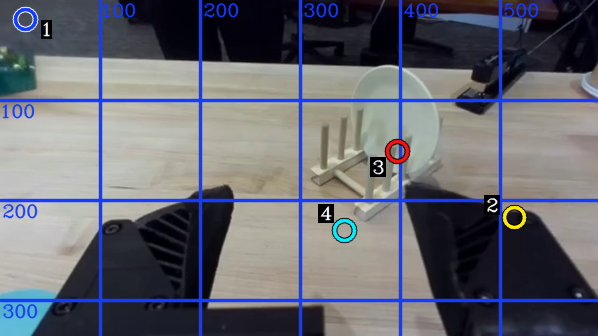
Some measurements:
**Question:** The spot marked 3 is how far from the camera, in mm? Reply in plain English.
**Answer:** The scene depth at the spot marked 3 is 394 mm.

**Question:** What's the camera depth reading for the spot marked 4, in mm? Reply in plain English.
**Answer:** The distance from the camera to the spot marked 4 is 366 mm.

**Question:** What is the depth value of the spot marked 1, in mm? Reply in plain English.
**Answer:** The range from the camera to the spot marked 1 is 3436 mm.

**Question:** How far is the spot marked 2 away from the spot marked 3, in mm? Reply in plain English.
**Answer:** In the real scene, the spot marked 2 and the spot marked 3 are separated by 264 mm, point to point.

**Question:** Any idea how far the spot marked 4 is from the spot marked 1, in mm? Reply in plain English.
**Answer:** From the spot marked 4 to the spot marked 1 it is 4152 mm.

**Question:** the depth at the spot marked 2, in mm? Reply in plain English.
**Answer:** Looking through the camera, the spot marked 2 is about 133 mm away.

